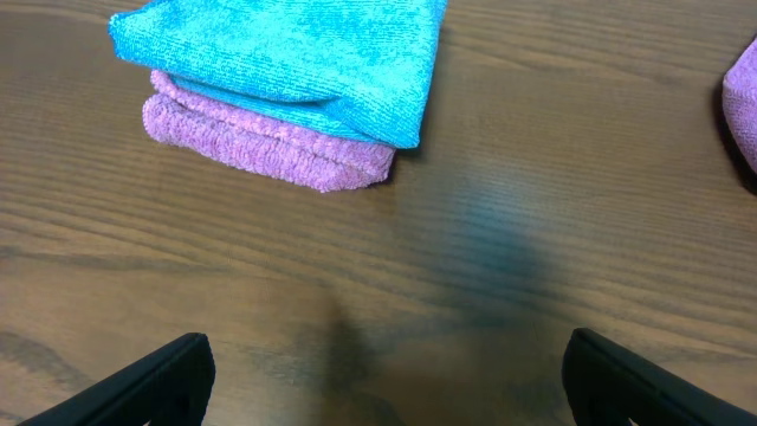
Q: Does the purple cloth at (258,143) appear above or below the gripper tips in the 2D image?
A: above
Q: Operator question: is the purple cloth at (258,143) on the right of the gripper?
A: no
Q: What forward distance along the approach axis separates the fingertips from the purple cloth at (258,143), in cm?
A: 14.0 centimetres
